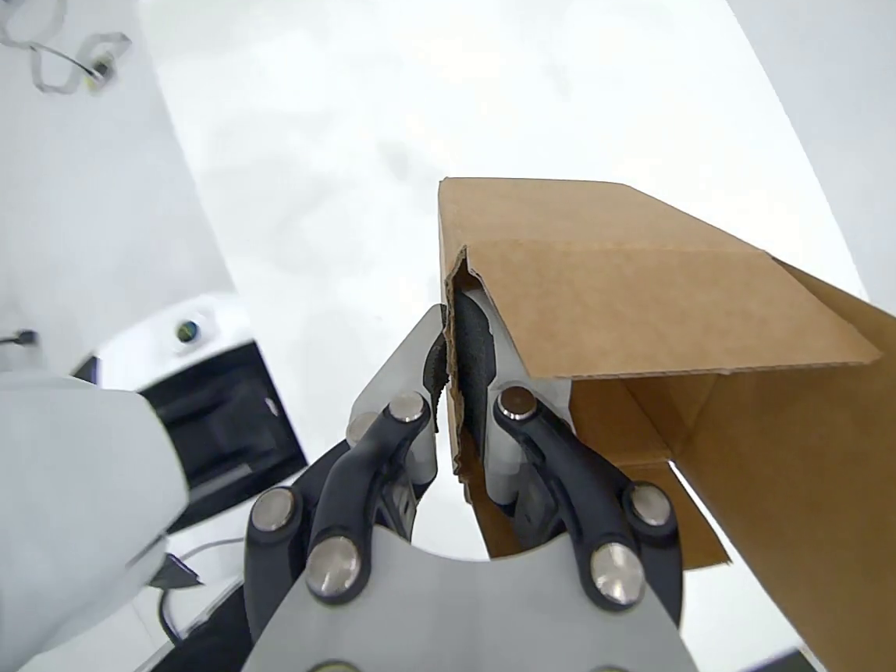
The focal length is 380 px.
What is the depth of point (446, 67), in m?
0.384
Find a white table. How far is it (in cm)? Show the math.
Pixel: (373, 69)
Edge pixels: (207, 209), (749, 48)
Size in the image = √((749 - 207)² + (209 - 48)²) = 565 px
Actual size ≈ 60.0 cm
Distance = focal length × actual size / size in the image = 380 × 60.0 / 565 = 40.4 cm
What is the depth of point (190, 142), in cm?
40.2
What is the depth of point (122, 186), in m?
1.257
